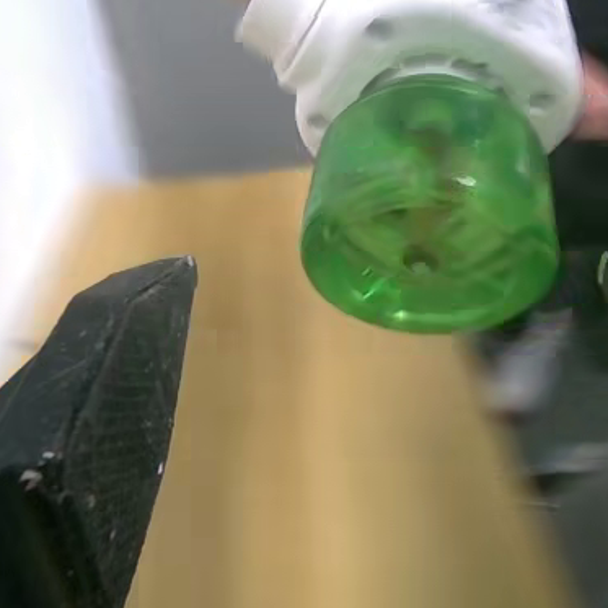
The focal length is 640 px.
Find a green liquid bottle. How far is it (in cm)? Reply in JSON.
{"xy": [432, 233], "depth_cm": 10.7}
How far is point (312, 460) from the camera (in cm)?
33.8
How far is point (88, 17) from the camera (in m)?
0.696
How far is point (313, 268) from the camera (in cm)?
11.6
